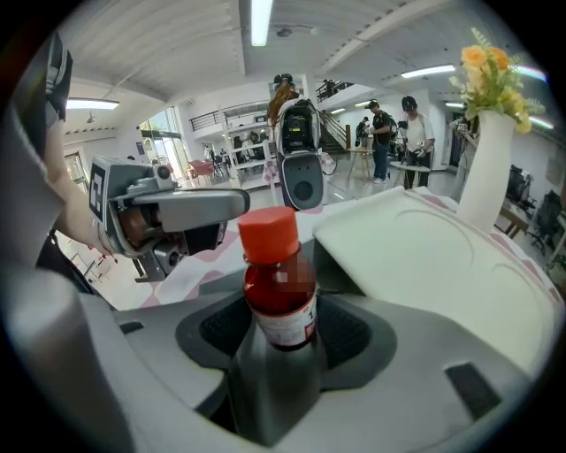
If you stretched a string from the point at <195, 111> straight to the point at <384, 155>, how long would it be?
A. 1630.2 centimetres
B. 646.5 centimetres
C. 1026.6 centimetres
C.
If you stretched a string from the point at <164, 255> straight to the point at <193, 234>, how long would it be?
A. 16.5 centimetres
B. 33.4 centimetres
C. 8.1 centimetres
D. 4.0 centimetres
D.
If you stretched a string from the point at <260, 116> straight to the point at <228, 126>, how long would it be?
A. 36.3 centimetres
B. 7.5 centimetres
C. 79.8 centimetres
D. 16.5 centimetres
C.
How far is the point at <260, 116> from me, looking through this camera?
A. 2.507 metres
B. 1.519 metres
A.
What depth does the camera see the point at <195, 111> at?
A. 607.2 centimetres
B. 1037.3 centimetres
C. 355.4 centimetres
A.
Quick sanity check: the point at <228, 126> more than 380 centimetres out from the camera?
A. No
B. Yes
A.
